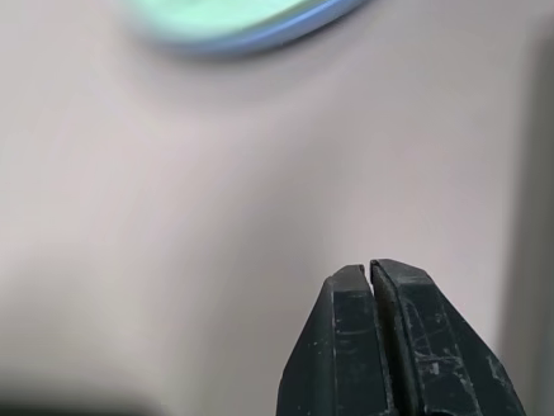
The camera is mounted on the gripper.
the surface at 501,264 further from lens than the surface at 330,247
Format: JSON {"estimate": false}
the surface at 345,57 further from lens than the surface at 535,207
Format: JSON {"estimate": true}
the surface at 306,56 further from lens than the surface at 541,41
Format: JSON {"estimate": true}
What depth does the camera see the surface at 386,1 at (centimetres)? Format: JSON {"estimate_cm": 24.5}
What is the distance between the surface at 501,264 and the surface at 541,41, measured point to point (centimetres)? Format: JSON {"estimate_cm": 9.9}
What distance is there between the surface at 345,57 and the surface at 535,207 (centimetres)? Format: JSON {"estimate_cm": 11.5}
